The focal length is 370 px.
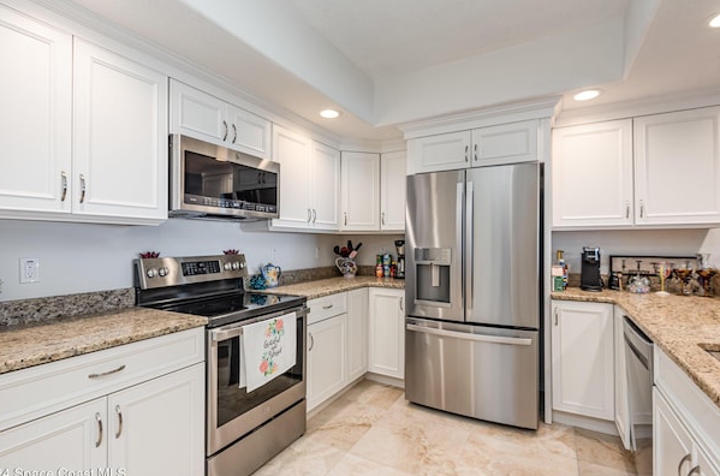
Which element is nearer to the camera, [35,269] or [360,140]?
[35,269]

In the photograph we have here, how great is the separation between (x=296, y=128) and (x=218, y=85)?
0.75m

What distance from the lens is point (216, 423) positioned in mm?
1737

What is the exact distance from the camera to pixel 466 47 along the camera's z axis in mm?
2557

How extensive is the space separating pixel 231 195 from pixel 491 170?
1.72 m

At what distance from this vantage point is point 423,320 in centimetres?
275

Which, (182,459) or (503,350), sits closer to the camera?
(182,459)

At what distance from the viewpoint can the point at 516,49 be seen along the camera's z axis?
100 inches

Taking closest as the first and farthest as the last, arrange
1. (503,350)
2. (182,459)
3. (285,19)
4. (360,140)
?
1. (182,459)
2. (285,19)
3. (503,350)
4. (360,140)

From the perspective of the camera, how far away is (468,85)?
105 inches

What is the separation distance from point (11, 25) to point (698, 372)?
256 centimetres

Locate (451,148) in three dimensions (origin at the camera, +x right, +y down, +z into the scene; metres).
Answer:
(0.69, -0.68, 2.80)

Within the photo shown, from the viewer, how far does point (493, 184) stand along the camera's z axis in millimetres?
2526

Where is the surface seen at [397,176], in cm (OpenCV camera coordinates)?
(34, -58, 344)

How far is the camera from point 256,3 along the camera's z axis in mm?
1873

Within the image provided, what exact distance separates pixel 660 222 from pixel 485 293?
1229 millimetres

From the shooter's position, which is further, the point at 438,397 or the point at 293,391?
the point at 438,397

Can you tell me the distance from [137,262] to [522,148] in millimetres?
2533

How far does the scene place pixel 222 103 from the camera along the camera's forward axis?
86.8 inches

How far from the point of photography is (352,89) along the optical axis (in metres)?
2.75

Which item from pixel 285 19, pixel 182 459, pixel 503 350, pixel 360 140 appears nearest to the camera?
pixel 182 459

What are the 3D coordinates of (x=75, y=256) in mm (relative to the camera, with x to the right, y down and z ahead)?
(-1397, 92, 1760)

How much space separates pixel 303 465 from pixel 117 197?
1.72 m
